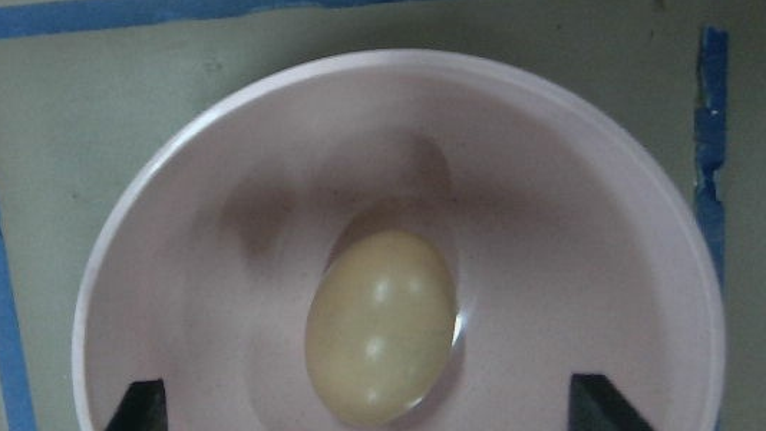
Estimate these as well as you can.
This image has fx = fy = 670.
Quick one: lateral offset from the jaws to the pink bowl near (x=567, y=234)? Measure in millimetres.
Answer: About 60 mm right, I think.
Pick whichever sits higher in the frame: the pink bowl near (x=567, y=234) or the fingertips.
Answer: In the frame, the pink bowl near (x=567, y=234) appears higher than the fingertips.
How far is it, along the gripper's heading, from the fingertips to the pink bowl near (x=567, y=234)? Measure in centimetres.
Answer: Around 3.3 cm forward.
